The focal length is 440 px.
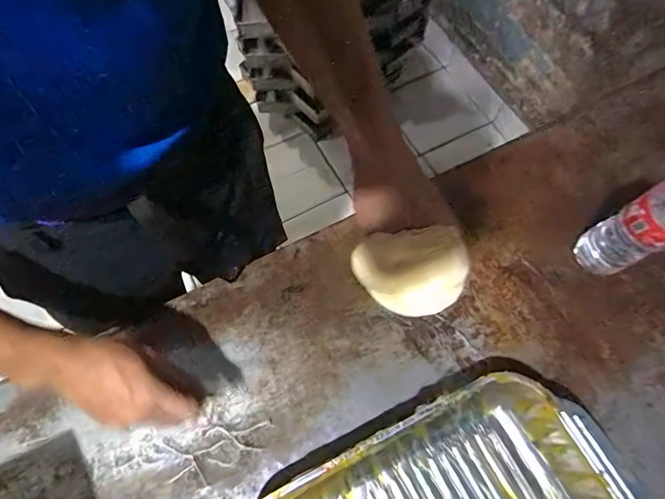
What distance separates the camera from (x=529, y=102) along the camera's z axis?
155.5 centimetres

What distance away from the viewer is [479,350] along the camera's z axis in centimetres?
60.1

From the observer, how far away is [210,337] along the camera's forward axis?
0.594 m

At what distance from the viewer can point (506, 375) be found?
1.729 ft

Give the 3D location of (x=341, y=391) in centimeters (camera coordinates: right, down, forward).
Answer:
(1.1, 18.5, 57.3)

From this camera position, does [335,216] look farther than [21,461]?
Yes

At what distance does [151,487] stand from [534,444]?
1.546ft

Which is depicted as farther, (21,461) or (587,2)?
(587,2)

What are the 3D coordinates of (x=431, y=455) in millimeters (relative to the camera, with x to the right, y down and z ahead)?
(121, 256, 553)

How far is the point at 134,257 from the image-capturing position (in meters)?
0.525

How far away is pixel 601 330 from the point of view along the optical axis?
0.634 m

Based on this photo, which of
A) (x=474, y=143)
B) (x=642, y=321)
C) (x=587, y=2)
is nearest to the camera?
(x=642, y=321)

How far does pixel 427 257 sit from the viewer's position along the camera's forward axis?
34.2 cm

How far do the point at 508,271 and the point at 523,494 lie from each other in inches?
11.32

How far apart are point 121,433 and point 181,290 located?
0.196m

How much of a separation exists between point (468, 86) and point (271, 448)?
165.9cm

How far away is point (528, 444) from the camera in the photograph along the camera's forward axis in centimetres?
55.1

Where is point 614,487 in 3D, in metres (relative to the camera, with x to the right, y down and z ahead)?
(0.300, 0.254, 0.485)

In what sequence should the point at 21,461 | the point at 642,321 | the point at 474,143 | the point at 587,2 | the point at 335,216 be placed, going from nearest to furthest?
the point at 21,461
the point at 642,321
the point at 587,2
the point at 335,216
the point at 474,143

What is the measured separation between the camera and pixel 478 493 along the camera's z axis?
0.540 metres

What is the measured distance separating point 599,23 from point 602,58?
0.088m

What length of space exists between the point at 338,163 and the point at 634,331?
114.1 centimetres

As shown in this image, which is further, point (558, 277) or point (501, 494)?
point (558, 277)
